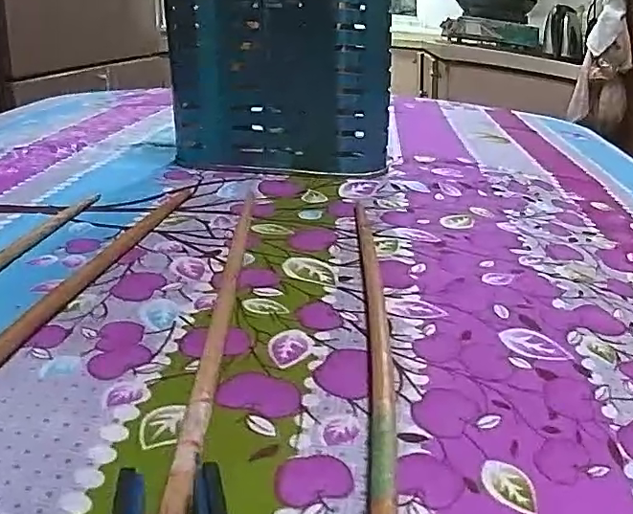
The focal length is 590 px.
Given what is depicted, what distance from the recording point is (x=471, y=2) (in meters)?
2.193

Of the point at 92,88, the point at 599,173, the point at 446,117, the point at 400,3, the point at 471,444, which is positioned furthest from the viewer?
the point at 400,3

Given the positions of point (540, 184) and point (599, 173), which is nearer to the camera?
point (540, 184)

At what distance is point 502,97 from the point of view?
1.681 m

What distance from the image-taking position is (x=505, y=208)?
345 millimetres

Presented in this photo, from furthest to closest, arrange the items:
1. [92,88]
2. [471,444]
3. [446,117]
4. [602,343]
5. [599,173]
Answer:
[92,88] → [446,117] → [599,173] → [602,343] → [471,444]

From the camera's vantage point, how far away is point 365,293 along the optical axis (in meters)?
0.224

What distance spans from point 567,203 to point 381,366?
0.839 feet

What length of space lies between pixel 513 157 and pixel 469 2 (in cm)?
202.7

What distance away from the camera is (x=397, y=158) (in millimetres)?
436

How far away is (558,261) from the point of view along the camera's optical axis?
10.74 inches

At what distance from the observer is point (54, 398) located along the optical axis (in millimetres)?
154

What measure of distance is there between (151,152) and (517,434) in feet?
1.169

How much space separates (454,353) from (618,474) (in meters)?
0.069

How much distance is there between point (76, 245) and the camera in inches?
10.29

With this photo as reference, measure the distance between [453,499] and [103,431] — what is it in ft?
0.303

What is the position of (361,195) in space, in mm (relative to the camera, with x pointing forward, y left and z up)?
(345, -27, 36)

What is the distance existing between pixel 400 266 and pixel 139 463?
0.151m

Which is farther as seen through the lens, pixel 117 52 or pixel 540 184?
pixel 117 52

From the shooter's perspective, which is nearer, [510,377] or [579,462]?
[579,462]

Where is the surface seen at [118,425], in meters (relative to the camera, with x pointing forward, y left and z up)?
(0.146, 0.052, -0.045)

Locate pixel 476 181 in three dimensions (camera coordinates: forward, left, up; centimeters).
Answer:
(39.2, -11.1, 5.3)

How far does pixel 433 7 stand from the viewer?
3369 millimetres
